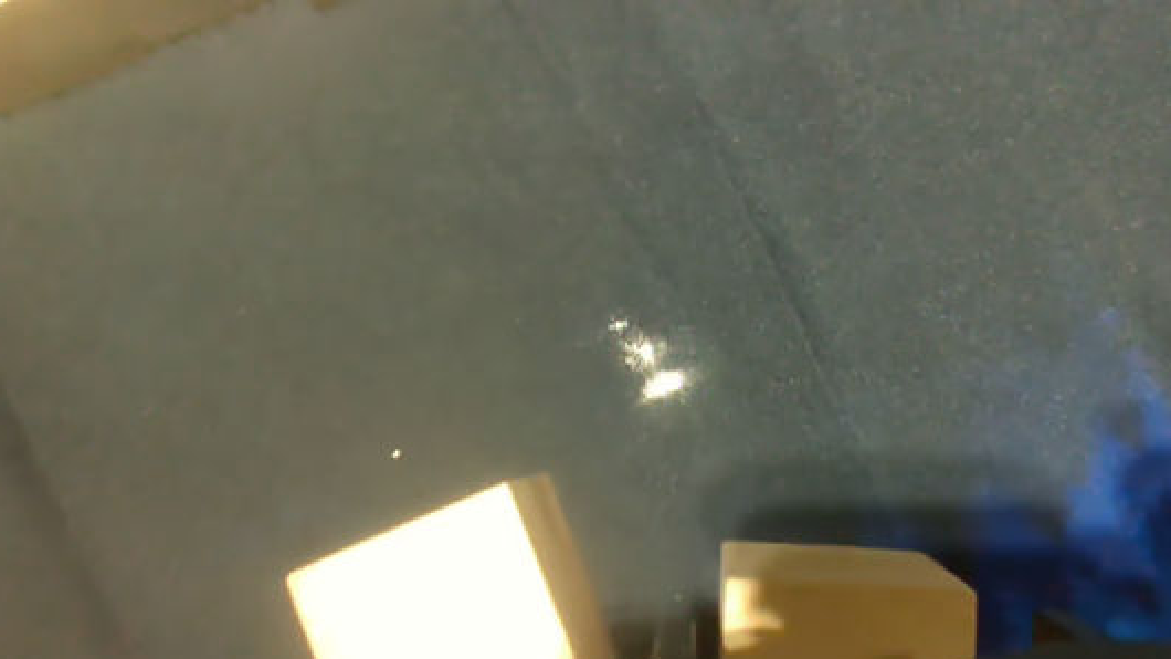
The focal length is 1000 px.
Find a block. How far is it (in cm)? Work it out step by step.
Pixel: (847, 618)
Opposite edges: (724, 625), (975, 637)
Size in pixels = sqrt((975 - 724)^2 + (637 - 625)^2) = 251 px
Actual size ≈ 5.9 cm
Depth = focal length * actual size / size in pixels = 1000 * 5.9 / 251 = 23.5 cm
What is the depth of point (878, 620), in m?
0.24
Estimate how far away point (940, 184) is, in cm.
30.1
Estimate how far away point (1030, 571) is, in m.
0.30
